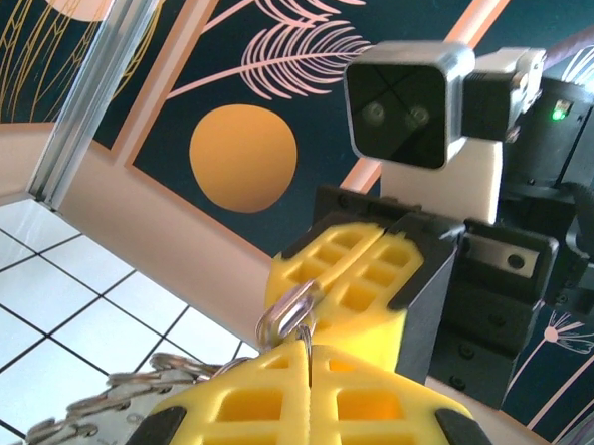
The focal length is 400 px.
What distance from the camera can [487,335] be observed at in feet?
0.506

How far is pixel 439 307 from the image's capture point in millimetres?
137

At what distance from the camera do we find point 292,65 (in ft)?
1.973

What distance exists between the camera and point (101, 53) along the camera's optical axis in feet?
1.965

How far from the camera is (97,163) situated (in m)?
0.678

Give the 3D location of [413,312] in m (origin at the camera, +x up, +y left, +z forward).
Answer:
(-0.027, -0.035, 0.119)

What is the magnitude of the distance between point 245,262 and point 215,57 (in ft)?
1.101

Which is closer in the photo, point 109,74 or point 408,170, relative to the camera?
point 408,170

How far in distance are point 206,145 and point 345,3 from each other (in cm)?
30.0

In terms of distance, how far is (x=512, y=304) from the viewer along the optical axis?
14.7cm

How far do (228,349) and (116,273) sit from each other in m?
0.202

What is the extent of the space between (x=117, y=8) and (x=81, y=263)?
374 mm

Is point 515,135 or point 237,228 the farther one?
point 237,228

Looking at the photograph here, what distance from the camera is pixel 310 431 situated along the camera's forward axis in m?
0.059

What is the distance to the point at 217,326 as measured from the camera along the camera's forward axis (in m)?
0.628

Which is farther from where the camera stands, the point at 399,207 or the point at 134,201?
the point at 134,201

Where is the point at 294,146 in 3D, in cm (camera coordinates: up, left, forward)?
(12.2, 0.3, 63.4)
